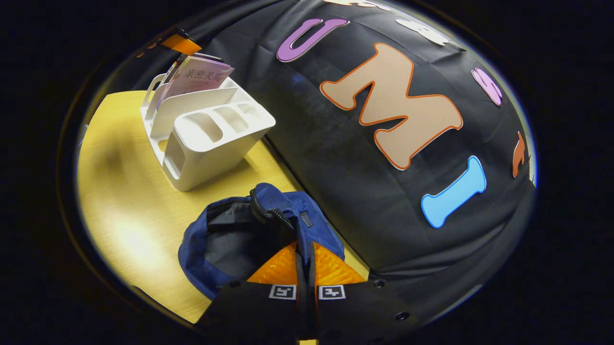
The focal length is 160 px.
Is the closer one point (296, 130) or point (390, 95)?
point (390, 95)

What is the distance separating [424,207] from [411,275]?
0.37 meters

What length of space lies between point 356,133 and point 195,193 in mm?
411

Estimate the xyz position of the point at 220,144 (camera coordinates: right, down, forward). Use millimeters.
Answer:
(-137, -59, 212)

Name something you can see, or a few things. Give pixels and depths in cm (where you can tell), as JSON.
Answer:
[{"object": "desk", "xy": [129, 215]}, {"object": "book", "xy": [199, 76]}, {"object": "schoolbag", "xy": [268, 215]}, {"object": "bookshelf", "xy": [206, 139], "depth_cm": 22.1}]

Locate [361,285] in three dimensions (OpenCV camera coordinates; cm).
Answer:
(3.1, 6.9, 6.1)

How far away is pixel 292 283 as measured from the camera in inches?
2.82

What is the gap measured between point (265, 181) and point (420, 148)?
443 mm

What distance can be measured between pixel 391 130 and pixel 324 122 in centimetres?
18.4

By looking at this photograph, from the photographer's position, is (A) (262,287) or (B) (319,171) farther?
(B) (319,171)

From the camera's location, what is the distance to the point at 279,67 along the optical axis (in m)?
0.40

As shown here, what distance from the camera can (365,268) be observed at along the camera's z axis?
505 millimetres

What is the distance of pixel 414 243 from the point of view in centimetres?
38.7

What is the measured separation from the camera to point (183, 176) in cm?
19.9

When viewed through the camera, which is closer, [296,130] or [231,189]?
[231,189]

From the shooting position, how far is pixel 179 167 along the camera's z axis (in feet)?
0.67

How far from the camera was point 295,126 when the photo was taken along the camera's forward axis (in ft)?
1.52

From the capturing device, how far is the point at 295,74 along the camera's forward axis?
390mm
